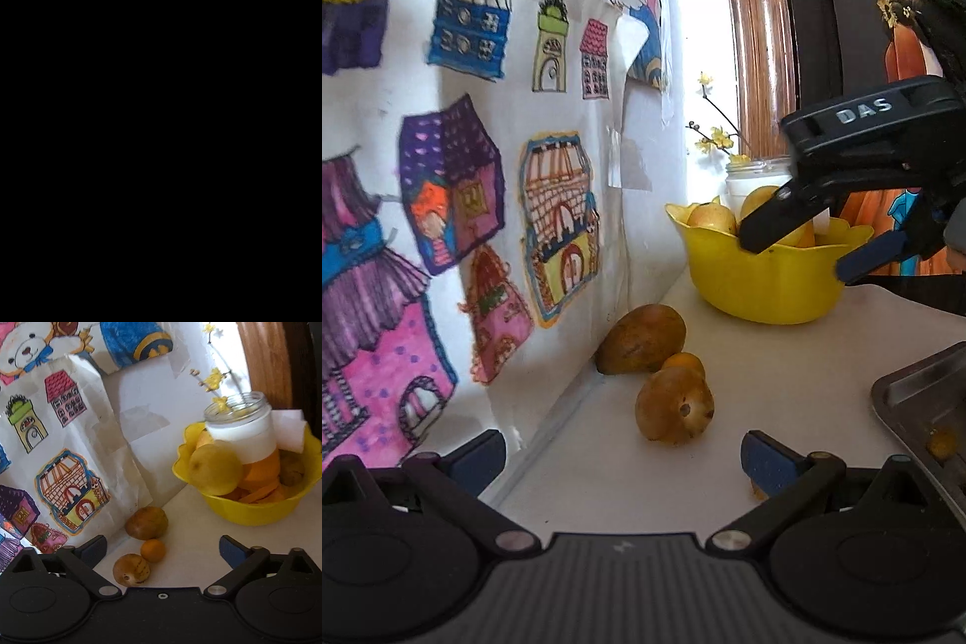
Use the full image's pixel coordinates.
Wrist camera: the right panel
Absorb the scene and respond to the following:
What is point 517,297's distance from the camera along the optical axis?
17.1 cm

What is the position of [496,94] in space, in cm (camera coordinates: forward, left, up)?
(13.4, 6.4, 10.4)

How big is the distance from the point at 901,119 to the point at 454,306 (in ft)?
0.598

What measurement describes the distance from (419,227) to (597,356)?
0.601 feet

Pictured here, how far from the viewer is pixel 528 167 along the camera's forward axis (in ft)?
0.547

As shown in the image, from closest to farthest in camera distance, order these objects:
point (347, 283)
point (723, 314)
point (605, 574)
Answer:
point (605, 574), point (347, 283), point (723, 314)

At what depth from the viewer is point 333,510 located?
1.95 inches

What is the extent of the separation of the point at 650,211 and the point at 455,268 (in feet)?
0.812

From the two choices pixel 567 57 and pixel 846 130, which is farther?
pixel 567 57

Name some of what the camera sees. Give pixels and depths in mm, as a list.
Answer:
- tabletop (769, 376): 283 mm
- round fruits (673, 404): 209 mm
- yellow bowl (766, 283): 305 mm

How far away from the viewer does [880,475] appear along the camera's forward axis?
0.247ft

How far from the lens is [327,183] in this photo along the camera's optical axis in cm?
7.3

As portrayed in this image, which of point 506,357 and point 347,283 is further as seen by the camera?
point 506,357

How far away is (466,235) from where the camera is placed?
134 millimetres

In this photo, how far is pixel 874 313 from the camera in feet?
1.232

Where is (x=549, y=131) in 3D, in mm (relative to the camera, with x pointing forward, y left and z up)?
(177, 49, 104)

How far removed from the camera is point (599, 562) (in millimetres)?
50

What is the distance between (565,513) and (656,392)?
0.283 feet
